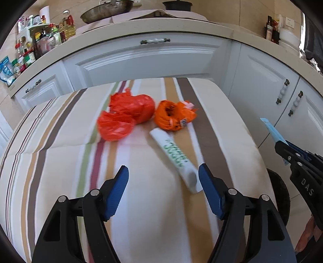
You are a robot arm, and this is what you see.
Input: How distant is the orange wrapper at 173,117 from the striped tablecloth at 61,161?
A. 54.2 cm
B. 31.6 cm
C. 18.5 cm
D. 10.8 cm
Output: C
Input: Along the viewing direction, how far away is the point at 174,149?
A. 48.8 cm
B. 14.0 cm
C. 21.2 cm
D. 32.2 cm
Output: B
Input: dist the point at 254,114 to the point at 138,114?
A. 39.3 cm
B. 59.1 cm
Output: B
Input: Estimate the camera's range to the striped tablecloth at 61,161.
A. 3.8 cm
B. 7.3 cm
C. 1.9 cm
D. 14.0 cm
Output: D
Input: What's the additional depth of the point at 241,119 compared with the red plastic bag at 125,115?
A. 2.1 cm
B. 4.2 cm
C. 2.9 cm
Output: B
